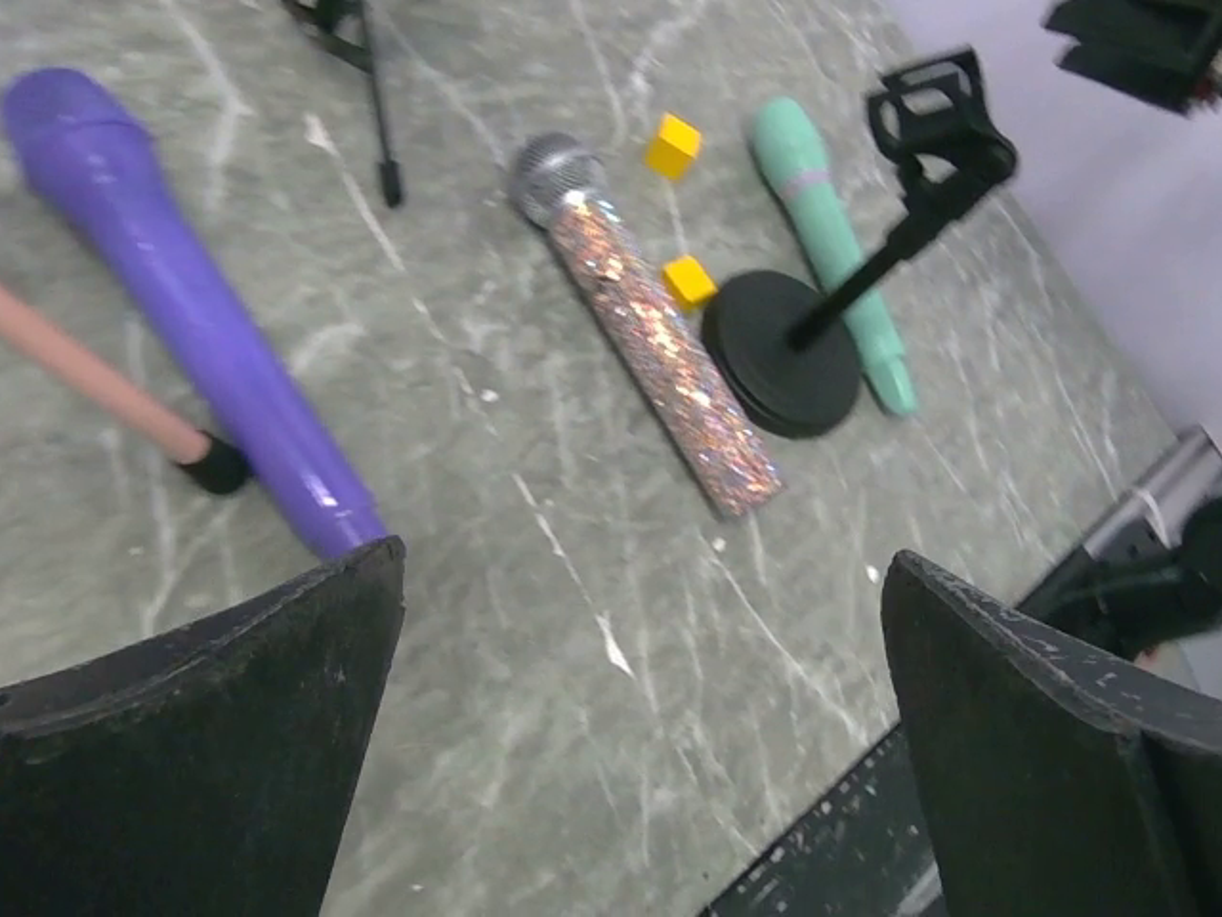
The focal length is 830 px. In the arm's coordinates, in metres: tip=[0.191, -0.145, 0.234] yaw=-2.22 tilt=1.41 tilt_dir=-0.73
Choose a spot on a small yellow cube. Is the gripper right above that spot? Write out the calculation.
Small yellow cube: pixel (673, 148)
Spot straight below the gripper: (380, 748)
Gap right in the picture ≈ 0.106 m
Gap up in the picture ≈ 0.369 m
Picture right, in the arm's axes = (cos(yaw), sin(yaw)) = (cos(-2.22), sin(-2.22)) = (-0.605, -0.797)
Picture up, in the arm's axes = (-sin(yaw), cos(yaw)) = (0.797, -0.605)
Move = gap right × picture right + gap up × picture up = 0.106 × (-0.605, -0.797) + 0.369 × (0.797, -0.605) = (0.230, -0.308) m
Goal = tip + move = (0.191, -0.145) + (0.230, -0.308) = (0.421, -0.453) m
Distance to move = √(0.230² + (-0.308)²) = 0.384 m
Lined up (within 0.02 m)? 0.384 ≥ 0.02, so no
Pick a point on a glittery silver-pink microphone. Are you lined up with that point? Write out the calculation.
Glittery silver-pink microphone: pixel (554, 190)
Spot straight below the gripper: (380, 748)
Gap right in the picture ≈ 0.030 m
Gap up in the picture ≈ 0.280 m
Picture right, in the arm's axes = (cos(yaw), sin(yaw)) = (cos(-2.22), sin(-2.22)) = (-0.605, -0.797)
Picture up, in the arm's axes = (-sin(yaw), cos(yaw)) = (0.797, -0.605)
Move = gap right × picture right + gap up × picture up = 0.030 × (-0.605, -0.797) + 0.280 × (0.797, -0.605) = (0.205, -0.193) m
Goal = tip + move = (0.191, -0.145) + (0.205, -0.193) = (0.396, -0.338) m
Distance to move = √(0.205² + (-0.193)²) = 0.282 m
Lined up (within 0.02 m)? 0.282 ≥ 0.02, so no
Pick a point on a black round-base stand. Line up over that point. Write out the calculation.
Black round-base stand: pixel (797, 386)
Spot straight below the gripper: (380, 748)
Gap right in the picture ≈ 0.200 m
Gap up in the picture ≈ 0.226 m
Picture right, in the arm's axes = (cos(yaw), sin(yaw)) = (cos(-2.22), sin(-2.22)) = (-0.605, -0.797)
Picture up, in the arm's axes = (-sin(yaw), cos(yaw)) = (0.797, -0.605)
Move = gap right × picture right + gap up × picture up = 0.200 × (-0.605, -0.797) + 0.226 × (0.797, -0.605) = (0.059, -0.296) m
Goal = tip + move = (0.191, -0.145) + (0.059, -0.296) = (0.250, -0.441) m
Distance to move = √(0.059² + (-0.296)²) = 0.302 m
Lined up to begin with (within 0.02 m)? 0.302 ≥ 0.02, so no
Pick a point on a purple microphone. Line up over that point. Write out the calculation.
Purple microphone: pixel (83, 144)
Spot straight below the gripper: (380, 748)
Gap right in the picture ≈ -0.160 m
Gap up in the picture ≈ 0.201 m
Picture right, in the arm's axes = (cos(yaw), sin(yaw)) = (cos(-2.22), sin(-2.22)) = (-0.605, -0.797)
Picture up, in the arm's axes = (-sin(yaw), cos(yaw)) = (0.797, -0.605)
Move = gap right × picture right + gap up × picture up = -0.160 × (-0.605, -0.797) + 0.201 × (0.797, -0.605) = (0.257, 0.006) m
Goal = tip + move = (0.191, -0.145) + (0.257, 0.006) = (0.448, -0.139) m
Distance to move = √(0.257² + 0.006²) = 0.257 m
Lined up to begin with (within 0.02 m)? 0.257 ≥ 0.02, so no
